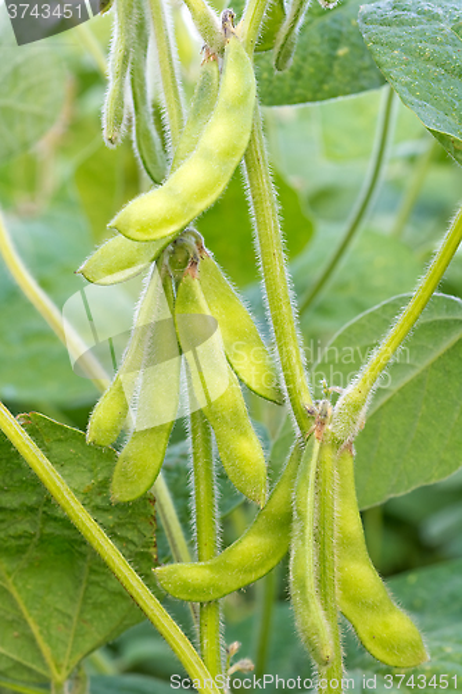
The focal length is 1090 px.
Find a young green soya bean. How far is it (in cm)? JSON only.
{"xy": [219, 390], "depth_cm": 21.8}
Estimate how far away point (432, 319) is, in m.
0.263
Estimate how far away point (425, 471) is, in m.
0.268
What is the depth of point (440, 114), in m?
0.222
